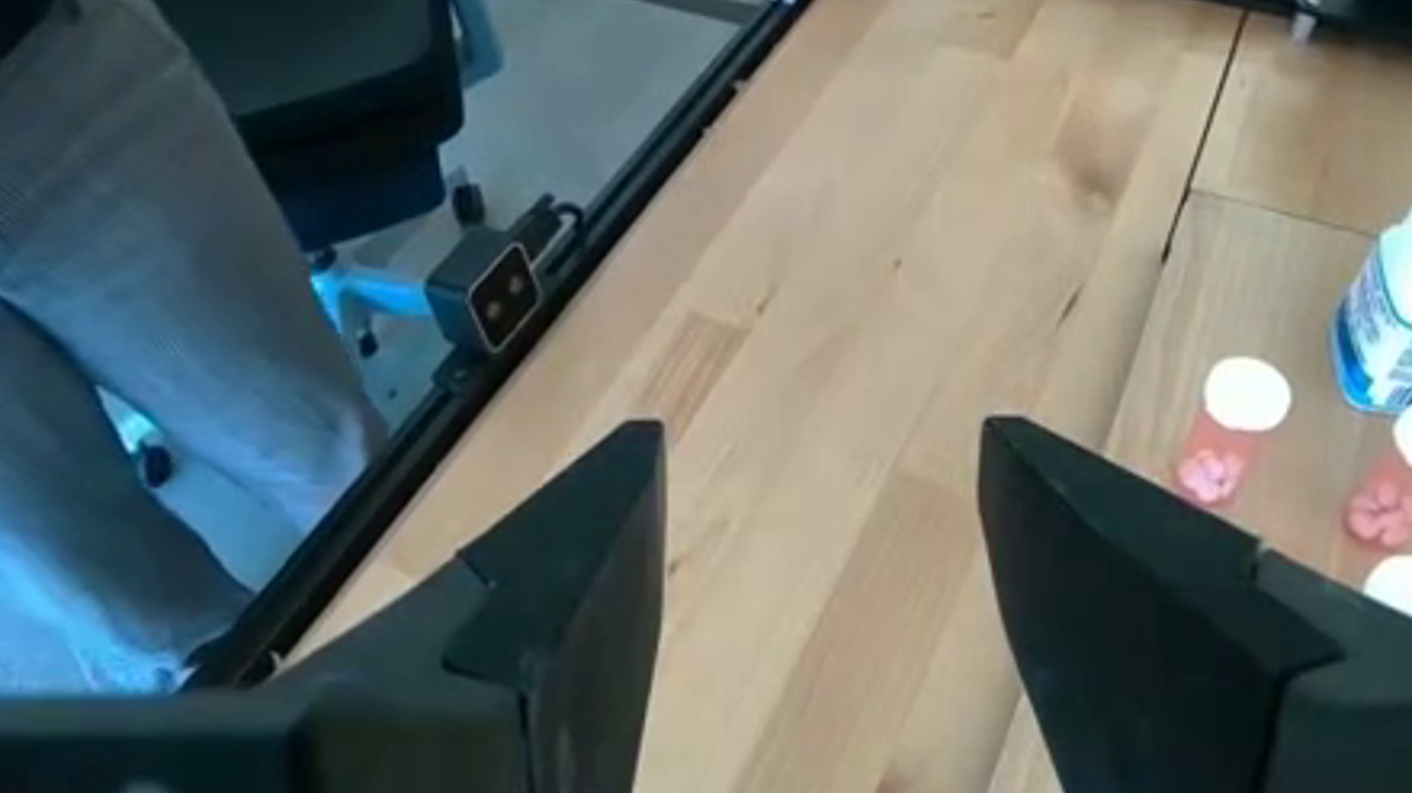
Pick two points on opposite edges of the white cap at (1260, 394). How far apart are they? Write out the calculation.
Actual size ~ 2.9 cm
Edges: (1205, 394), (1291, 394)
Apparent size = 1291 - 1205 = 86 px
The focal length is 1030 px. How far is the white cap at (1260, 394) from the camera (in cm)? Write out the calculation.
Depth = focal length * actual size / apparent size = 1030 * 2.9 / 86 = 34.7 cm
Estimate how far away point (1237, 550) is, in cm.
7.4
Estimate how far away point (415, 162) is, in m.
1.087
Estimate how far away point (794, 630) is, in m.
0.417
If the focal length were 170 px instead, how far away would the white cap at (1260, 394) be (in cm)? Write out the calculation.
Depth = focal length * actual size / apparent size = 170 * 2.9 / 86 = 5.7 cm
